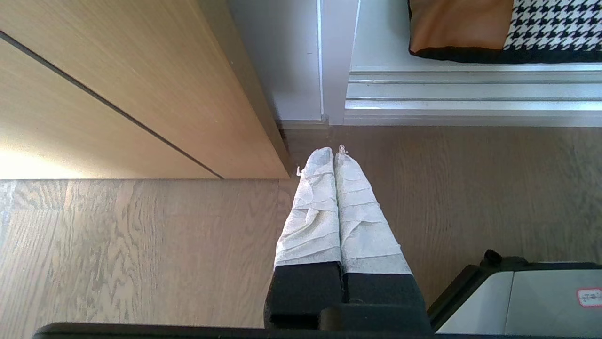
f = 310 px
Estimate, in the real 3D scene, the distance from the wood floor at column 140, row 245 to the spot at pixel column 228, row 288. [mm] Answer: Roughly 229 mm
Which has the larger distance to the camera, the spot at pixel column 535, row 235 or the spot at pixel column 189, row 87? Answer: The spot at pixel column 535, row 235
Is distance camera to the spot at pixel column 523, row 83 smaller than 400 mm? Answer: No
